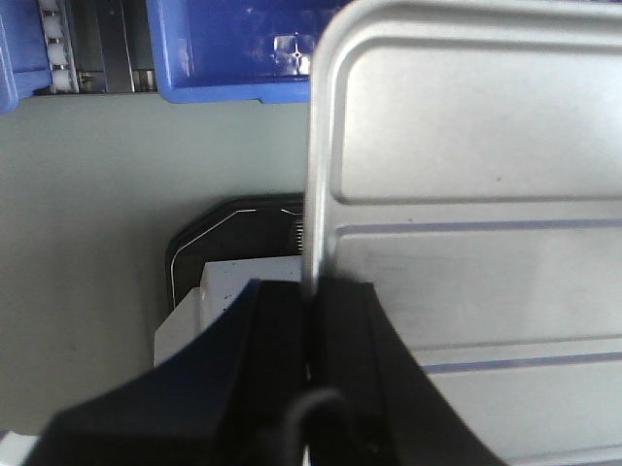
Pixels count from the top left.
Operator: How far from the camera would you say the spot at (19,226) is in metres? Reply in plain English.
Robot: It's 1.014 meters away.
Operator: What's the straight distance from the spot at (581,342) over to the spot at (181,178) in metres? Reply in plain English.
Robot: That's roughly 0.822 meters.
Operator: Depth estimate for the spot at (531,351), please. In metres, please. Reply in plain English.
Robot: I'd estimate 0.149 meters.
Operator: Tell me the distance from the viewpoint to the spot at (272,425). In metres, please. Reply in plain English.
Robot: Roughly 0.075 meters from the viewpoint.
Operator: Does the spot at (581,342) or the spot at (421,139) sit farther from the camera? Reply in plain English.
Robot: The spot at (581,342) is further.
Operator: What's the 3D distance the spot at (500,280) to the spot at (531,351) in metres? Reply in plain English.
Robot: About 0.032 meters apart.
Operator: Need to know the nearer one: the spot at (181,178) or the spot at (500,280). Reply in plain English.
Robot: The spot at (500,280) is nearer.
